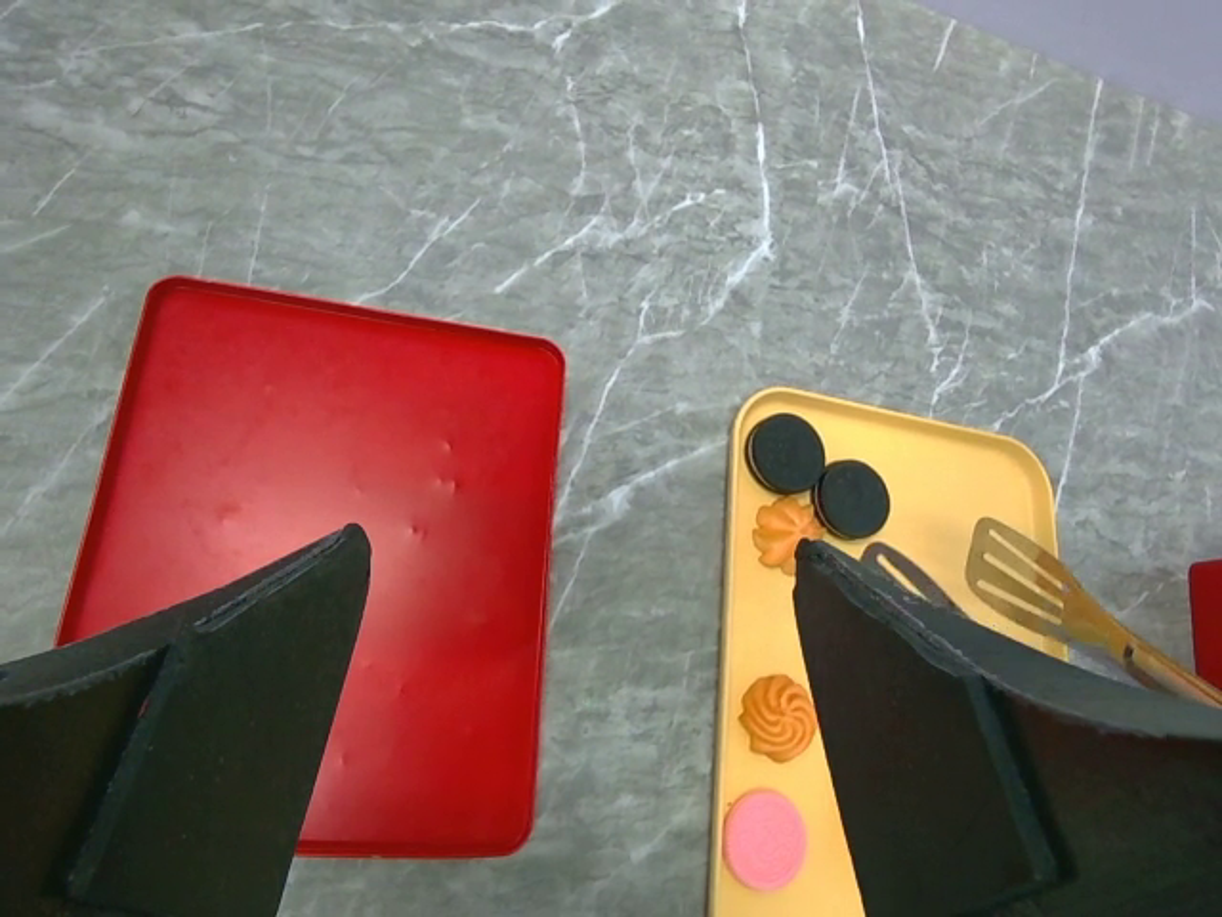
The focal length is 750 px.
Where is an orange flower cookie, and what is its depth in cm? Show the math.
Pixel: (778, 721)
Endpoints: (763, 679), (794, 757)
Span in pixels = √((794 - 763)² + (757 - 679)²) = 84 px
Physical span ≈ 4.1 cm
Distance = focal length · physical span / span in pixels = 750 · 4.1 / 84 = 36.6 cm
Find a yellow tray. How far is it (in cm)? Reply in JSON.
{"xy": [951, 476], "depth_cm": 45.8}
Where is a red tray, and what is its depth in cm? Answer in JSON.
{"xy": [281, 419], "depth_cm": 35.3}
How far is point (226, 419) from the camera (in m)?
0.346
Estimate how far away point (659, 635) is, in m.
0.380
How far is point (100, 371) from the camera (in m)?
0.335
